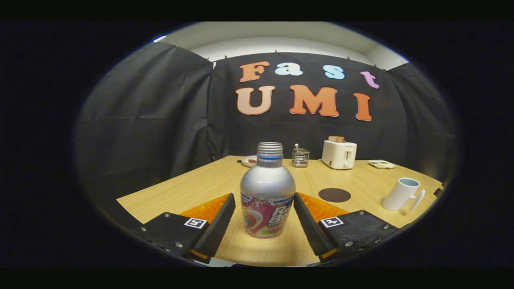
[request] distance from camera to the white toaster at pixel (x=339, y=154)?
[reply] Looks like 51.1 cm.
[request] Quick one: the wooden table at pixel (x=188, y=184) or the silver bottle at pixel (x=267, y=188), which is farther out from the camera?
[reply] The wooden table, I'd say.
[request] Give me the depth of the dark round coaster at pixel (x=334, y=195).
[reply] Approximately 30.5 cm.
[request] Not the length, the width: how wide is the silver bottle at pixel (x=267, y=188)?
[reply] Approximately 6.0 cm.
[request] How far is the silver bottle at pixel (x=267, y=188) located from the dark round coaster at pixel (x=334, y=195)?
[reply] It comes to 28.9 cm.
